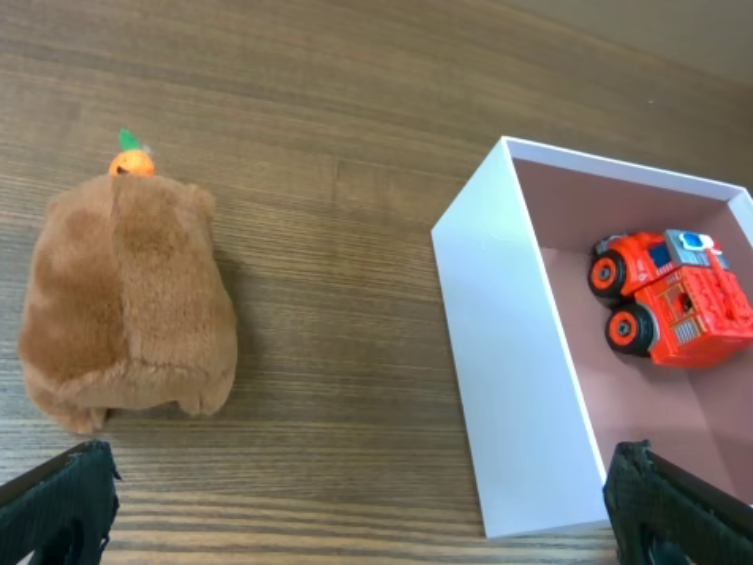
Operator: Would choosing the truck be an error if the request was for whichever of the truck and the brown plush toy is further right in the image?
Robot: No
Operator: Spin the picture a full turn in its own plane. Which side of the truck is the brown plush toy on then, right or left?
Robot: Left
